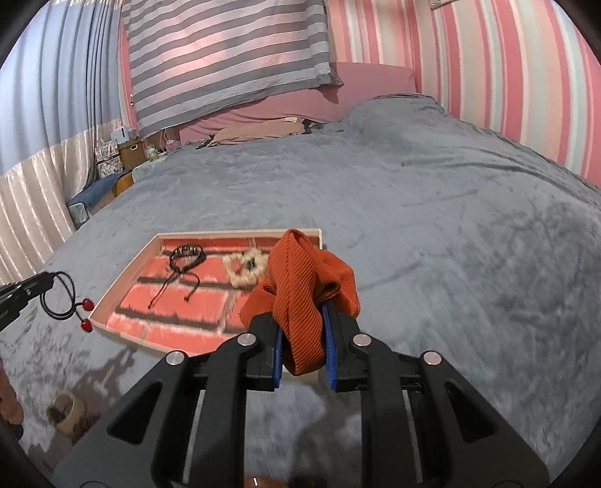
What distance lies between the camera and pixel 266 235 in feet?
1.28

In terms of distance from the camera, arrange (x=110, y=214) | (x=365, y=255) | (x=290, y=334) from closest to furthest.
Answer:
(x=290, y=334), (x=365, y=255), (x=110, y=214)

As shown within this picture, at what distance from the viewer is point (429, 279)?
28.5 centimetres

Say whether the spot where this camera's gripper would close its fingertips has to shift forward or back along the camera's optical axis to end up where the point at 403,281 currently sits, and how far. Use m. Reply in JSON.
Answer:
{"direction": "forward", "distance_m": 0.165}

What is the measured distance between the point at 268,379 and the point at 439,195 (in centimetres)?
50.6

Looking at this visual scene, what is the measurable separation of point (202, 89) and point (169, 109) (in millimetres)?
336

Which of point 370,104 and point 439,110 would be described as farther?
point 370,104

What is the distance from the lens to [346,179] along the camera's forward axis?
0.64m

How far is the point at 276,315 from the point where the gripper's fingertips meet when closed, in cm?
3.8

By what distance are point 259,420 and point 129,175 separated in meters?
2.12

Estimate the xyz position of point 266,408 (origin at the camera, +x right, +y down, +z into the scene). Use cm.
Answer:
(-3.2, 16.2, 17.6)

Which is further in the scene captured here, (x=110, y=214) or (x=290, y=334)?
(x=110, y=214)

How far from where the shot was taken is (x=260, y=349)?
7.7 cm

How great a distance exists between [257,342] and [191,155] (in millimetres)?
1381

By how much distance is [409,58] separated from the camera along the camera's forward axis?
1.35m

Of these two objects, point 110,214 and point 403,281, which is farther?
point 110,214

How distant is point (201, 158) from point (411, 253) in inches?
43.44

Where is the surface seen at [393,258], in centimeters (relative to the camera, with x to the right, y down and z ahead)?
(14.4, 3.0, 33.9)

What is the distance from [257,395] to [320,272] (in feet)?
0.55

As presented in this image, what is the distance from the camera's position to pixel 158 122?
152.5 centimetres

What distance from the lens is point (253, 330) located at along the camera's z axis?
8.8 cm

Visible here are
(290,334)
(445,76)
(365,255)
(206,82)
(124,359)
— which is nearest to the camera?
(290,334)

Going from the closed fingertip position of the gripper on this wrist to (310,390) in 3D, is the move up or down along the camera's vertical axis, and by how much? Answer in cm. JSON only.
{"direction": "down", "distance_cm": 11.0}

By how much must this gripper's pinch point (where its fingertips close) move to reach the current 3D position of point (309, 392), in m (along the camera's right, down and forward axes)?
(0.008, 0.111, 0.060)

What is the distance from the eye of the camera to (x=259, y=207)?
20.97 inches

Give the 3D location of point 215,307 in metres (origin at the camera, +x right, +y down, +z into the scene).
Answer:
(-0.115, 0.093, 0.290)

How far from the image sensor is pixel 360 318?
25.8 cm
